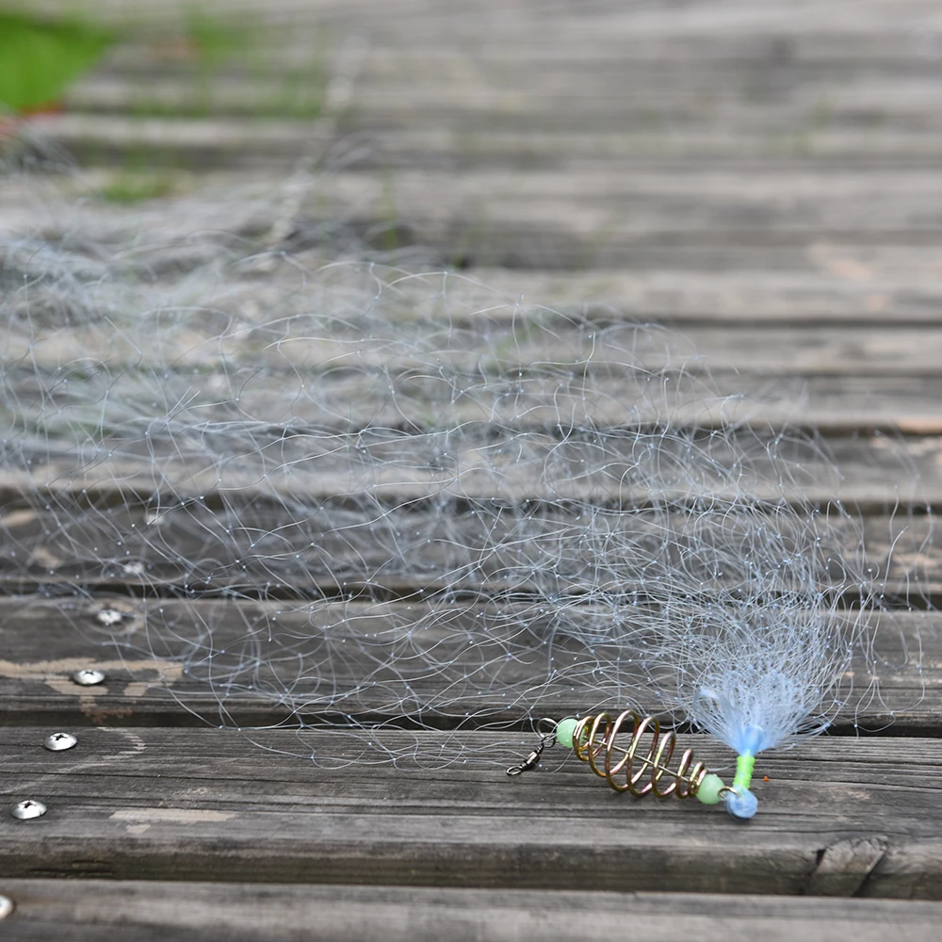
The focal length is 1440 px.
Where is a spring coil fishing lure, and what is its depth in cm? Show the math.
Location: (648, 758)
Opposite edges: (539, 724), (755, 798)
Apparent size = √((755 - 539)² + (798 - 724)²) = 228 px
Physical size ≈ 6.3 cm
Depth = focal length · physical size / apparent size = 1440 · 6.3 / 228 = 39.8 cm
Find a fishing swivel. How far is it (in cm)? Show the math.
Location: (537, 752)
Opposite edges: (518, 774), (555, 721)
Apparent size = √((555 - 518)² + (774 - 721)²) = 65 px
Physical size ≈ 1.9 cm
Depth = focal length · physical size / apparent size = 1440 · 1.9 / 65 = 42.1 cm
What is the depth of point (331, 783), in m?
0.41
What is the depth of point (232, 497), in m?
0.53
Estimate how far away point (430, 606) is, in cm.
47.4
